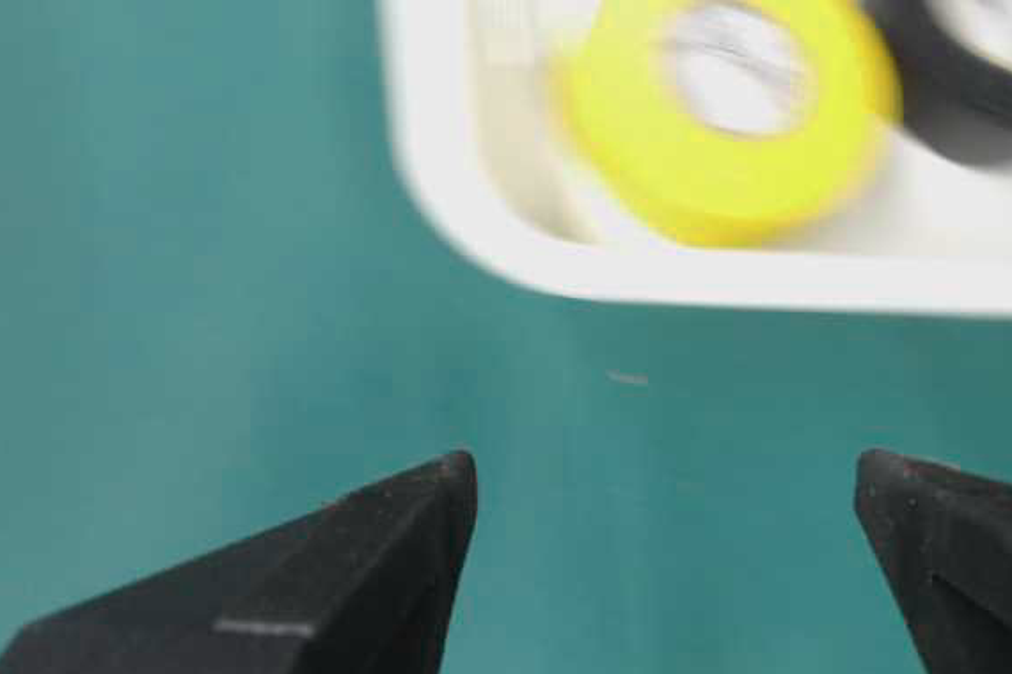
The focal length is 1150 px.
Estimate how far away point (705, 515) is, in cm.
25.9
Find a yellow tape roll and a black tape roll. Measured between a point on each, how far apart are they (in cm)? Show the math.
Yellow tape roll: at (702, 181), depth: about 25.6 cm
Black tape roll: at (979, 107), depth: about 27.7 cm
Offset in the image plane: about 7.3 cm
Depth offset = 27.7 - 25.6 = 2.1 cm
Straight-line distance = sqrt(offset in the image plane^2 + depth offset^2) = sqrt(7.3^2 + 2.1^2) = 7.6 cm
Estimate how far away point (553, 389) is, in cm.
25.9
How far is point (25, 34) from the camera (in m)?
0.253
